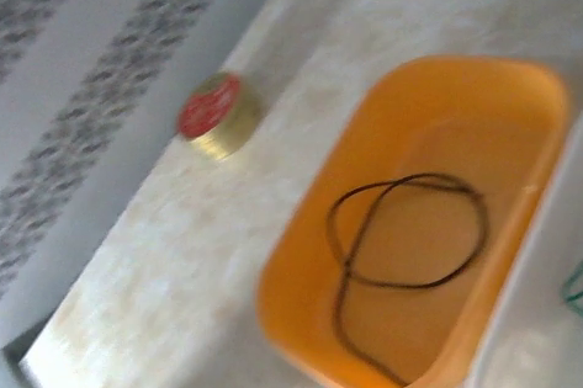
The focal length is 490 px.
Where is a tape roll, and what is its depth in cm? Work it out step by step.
Position in the image: (220, 115)
Edge pixels: (197, 146), (245, 82)
Span in the image = √((245 - 197)² + (146 - 82)²) = 80 px
Actual span ≈ 8.9 cm
Depth = focal length · actual span / span in the image = 490 · 8.9 / 80 = 54.5 cm
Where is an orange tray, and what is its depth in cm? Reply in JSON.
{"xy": [286, 277], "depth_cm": 36.4}
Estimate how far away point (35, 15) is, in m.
0.547
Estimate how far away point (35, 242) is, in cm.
62.1
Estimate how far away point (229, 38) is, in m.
0.721
